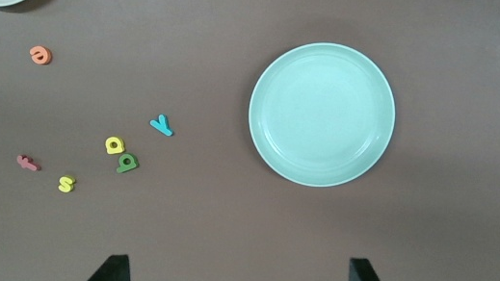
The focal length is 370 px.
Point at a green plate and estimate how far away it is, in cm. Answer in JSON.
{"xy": [321, 116], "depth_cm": 52.9}
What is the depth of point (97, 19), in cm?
52.8
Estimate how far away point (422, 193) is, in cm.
54.6
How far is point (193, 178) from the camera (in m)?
0.562
